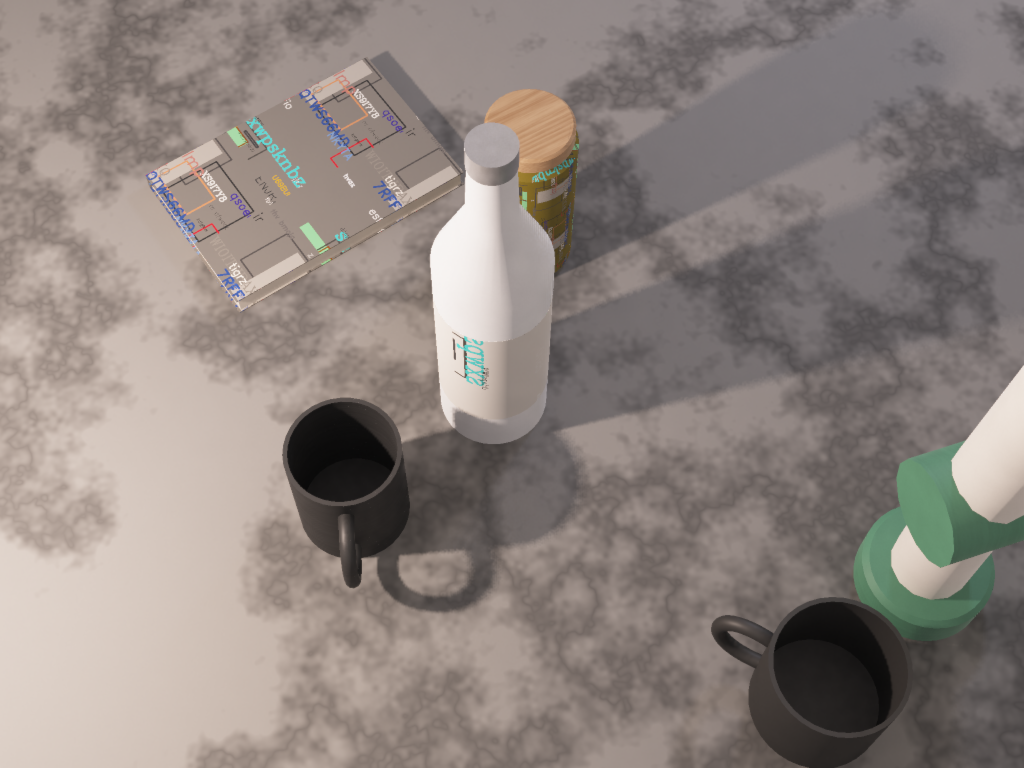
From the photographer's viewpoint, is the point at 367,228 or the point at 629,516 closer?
the point at 629,516

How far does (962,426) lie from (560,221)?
1.059 feet

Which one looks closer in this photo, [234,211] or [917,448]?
[917,448]

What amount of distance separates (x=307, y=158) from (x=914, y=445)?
19.78 inches

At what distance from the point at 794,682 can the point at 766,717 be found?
0.166 feet

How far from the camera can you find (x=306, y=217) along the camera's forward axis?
3.654ft

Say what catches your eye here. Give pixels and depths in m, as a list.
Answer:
- book (304,182): 1.128 m

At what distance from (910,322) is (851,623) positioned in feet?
0.87

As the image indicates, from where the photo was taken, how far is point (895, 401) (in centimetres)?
106.5

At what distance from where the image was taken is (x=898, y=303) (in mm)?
1102

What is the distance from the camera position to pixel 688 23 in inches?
48.20

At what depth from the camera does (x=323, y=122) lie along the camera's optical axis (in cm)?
115.5

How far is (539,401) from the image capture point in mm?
1026

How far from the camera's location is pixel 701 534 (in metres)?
1.02

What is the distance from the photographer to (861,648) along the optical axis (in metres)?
0.96

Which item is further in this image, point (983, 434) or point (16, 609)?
point (16, 609)

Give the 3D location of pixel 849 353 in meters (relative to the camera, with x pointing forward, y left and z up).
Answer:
(1.082, -0.248, 0.022)

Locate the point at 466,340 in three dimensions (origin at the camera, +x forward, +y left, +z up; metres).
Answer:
(0.919, 0.028, 0.027)
